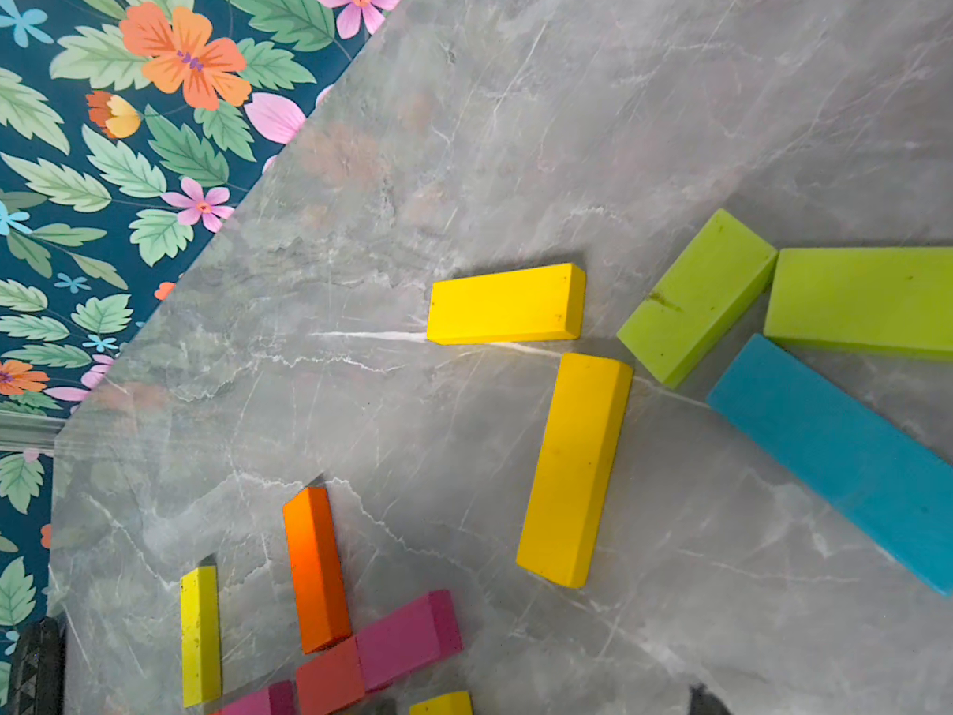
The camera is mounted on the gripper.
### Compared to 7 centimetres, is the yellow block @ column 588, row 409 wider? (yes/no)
no

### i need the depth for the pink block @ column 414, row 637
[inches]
The pink block @ column 414, row 637 sits 10 inches from the camera.

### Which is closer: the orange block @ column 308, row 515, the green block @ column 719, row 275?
Weighing the orange block @ column 308, row 515 against the green block @ column 719, row 275 for camera distance, the nearer is the green block.

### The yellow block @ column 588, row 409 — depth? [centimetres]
From the lens, the yellow block @ column 588, row 409 is about 22 centimetres away.

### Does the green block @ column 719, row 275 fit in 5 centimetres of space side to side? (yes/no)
yes

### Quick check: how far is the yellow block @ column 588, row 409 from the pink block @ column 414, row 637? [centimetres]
Between the yellow block @ column 588, row 409 and the pink block @ column 414, row 637, the distance is 14 centimetres.

